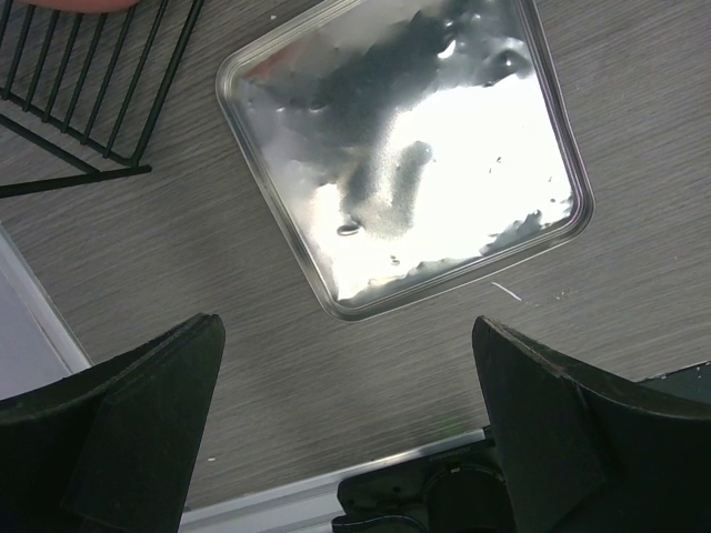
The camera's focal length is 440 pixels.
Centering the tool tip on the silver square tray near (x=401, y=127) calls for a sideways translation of 3.2 cm to the right.
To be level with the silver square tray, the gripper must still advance 15.6 cm.
